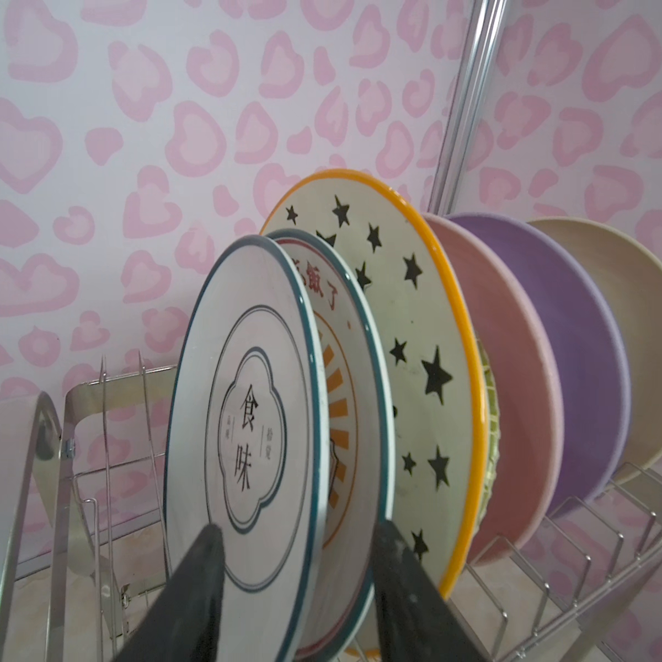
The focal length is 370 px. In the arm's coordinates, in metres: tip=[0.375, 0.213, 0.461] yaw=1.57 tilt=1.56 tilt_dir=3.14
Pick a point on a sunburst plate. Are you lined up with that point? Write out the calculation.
Sunburst plate: at (342, 400)
Where the gripper would land if lowered vertically: (291, 631)
Gap right in the image ≈ 0.021 m
Gap up in the image ≈ 0.072 m
Image right, in the arm's axes = (cos(yaw), sin(yaw)) = (cos(1.57), sin(1.57)) = (0.001, 1.000)
Image up, in the arm's axes = (-sin(yaw), cos(yaw)) = (-1.000, 0.001)
Move = gap right × image right + gap up × image up = 0.021 × (0.001, 1.000) + 0.072 × (-1.000, 0.001) = (-0.072, 0.021) m
Target = tip + move = (0.375, 0.213) + (-0.072, 0.021) = (0.303, 0.234) m
Distance to move = √((-0.072)² + 0.021²) = 0.075 m
Lined up (within 0.02 m)? 0.075 ≥ 0.02, so no
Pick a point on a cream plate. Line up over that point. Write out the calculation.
Cream plate: at (658, 342)
Where the gripper would land if lowered vertically: (291, 631)
Gap right in the image ≈ 0.220 m
Gap up in the image ≈ 0.137 m
Image right, in the arm's axes = (cos(yaw), sin(yaw)) = (cos(1.57), sin(1.57)) = (0.001, 1.000)
Image up, in the arm's axes = (-sin(yaw), cos(yaw)) = (-1.000, 0.001)
Move = gap right × image right + gap up × image up = 0.220 × (0.001, 1.000) + 0.137 × (-1.000, 0.001) = (-0.137, 0.220) m
Target = tip + move = (0.375, 0.213) + (-0.137, 0.220) = (0.238, 0.433) m
Distance to move = √((-0.137)² + 0.220²) = 0.259 m
Lined up to begin with (within 0.02 m)? 0.259 ≥ 0.02, so no
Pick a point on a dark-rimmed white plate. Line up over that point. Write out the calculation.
Dark-rimmed white plate: at (244, 412)
Where the gripper would land if lowered vertically: (291, 631)
Gap right in the image ≈ -0.025 m
Gap up in the image ≈ 0.085 m
Image right, in the arm's axes = (cos(yaw), sin(yaw)) = (cos(1.57), sin(1.57)) = (0.001, 1.000)
Image up, in the arm's axes = (-sin(yaw), cos(yaw)) = (-1.000, 0.001)
Move = gap right × image right + gap up × image up = -0.025 × (0.001, 1.000) + 0.085 × (-1.000, 0.001) = (-0.085, -0.025) m
Target = tip + move = (0.375, 0.213) + (-0.085, -0.025) = (0.290, 0.188) m
Distance to move = √((-0.085)² + (-0.025)²) = 0.089 m
Lined up to begin with (within 0.02 m)? 0.089 ≥ 0.02, so no
